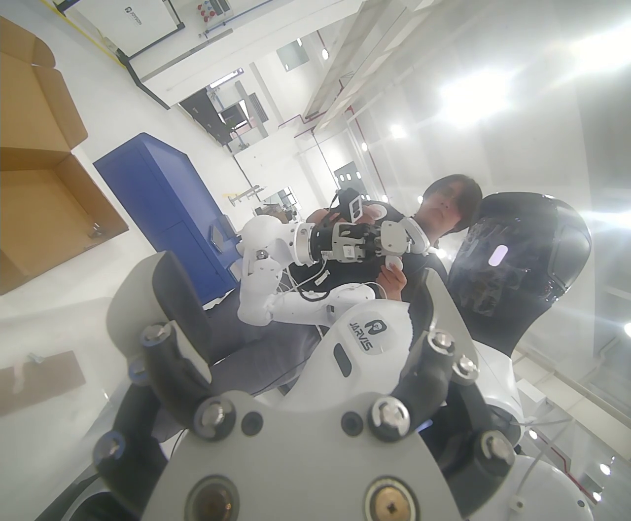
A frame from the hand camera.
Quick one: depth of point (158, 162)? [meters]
0.81 m
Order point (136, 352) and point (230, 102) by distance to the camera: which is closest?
point (136, 352)
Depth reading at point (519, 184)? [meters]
3.64 m
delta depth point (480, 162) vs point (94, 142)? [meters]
2.05 m
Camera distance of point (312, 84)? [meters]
6.00 m
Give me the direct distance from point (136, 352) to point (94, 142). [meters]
2.86 m
